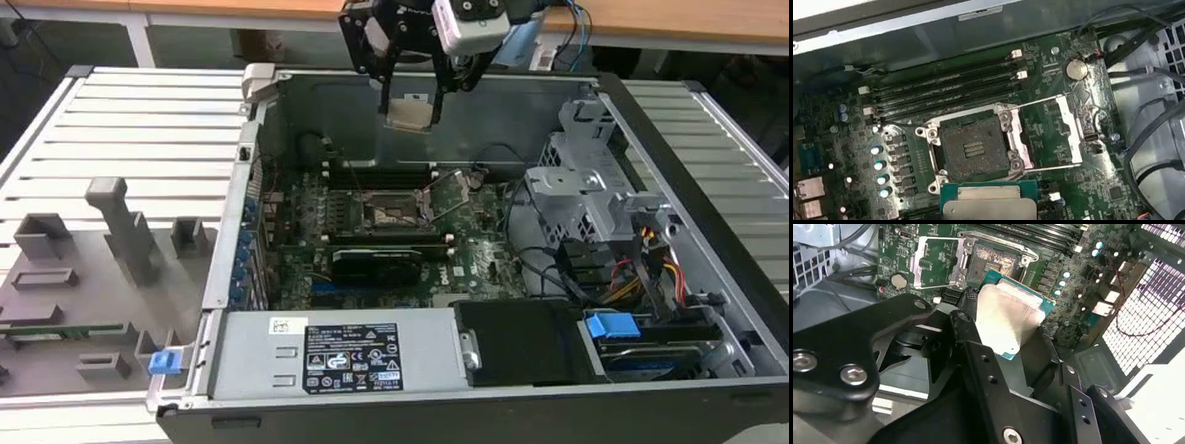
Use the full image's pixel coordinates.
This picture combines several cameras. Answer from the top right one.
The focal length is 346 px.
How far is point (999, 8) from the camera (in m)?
0.23
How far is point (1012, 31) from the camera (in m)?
0.30
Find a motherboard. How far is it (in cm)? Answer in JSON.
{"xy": [1089, 210], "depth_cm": 32.4}
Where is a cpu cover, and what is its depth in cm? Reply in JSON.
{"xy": [1049, 132], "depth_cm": 33.0}
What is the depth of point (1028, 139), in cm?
33.0
